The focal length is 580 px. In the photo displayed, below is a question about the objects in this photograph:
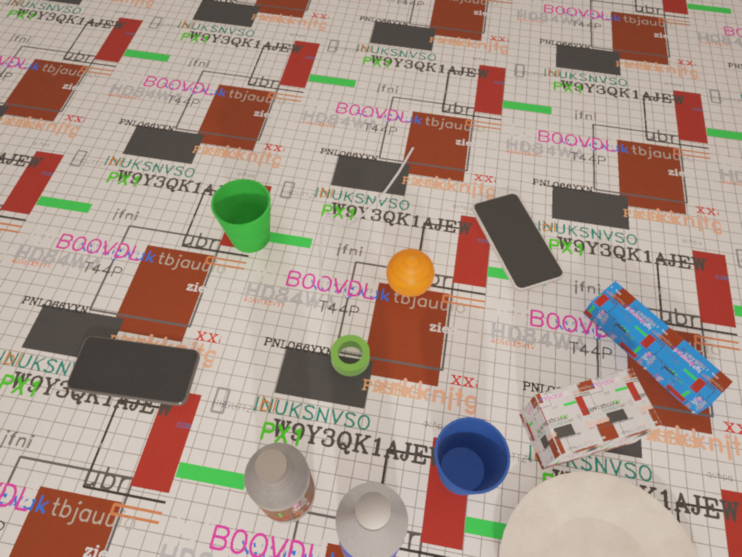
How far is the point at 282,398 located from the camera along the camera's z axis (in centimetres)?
73.4

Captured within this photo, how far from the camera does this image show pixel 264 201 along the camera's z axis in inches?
32.12

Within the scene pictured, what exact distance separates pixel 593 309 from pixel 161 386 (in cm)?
56.8

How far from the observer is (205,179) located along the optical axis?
0.91 metres

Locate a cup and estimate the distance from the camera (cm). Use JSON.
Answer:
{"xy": [471, 456], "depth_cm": 69.7}

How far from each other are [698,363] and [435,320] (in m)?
0.33

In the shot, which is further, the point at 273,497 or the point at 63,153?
the point at 63,153

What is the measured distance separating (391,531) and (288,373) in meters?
0.28

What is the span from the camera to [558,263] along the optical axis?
0.83 metres

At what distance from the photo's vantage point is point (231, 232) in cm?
78.5

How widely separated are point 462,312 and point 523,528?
0.28 meters

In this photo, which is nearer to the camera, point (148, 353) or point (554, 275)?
point (148, 353)

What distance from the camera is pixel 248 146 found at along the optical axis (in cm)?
94.5

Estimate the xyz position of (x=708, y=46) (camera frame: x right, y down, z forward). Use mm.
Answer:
(627, -430, 1085)

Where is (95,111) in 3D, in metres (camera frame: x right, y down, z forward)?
(-0.462, -0.280, 0.979)

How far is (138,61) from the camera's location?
1.04m

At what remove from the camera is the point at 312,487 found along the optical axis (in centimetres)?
64.0
